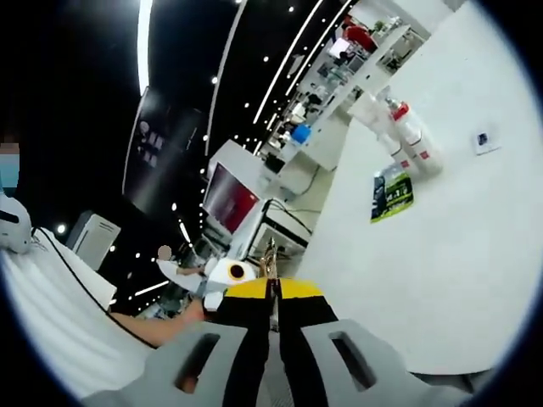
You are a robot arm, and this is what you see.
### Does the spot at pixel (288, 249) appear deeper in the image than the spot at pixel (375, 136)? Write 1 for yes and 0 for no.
1

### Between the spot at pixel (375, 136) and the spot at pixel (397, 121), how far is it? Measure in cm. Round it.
40 centimetres

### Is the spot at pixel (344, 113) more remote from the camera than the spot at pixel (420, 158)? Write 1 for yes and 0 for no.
1

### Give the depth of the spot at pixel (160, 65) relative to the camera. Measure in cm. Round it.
145 centimetres

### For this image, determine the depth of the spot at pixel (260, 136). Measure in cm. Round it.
546 centimetres

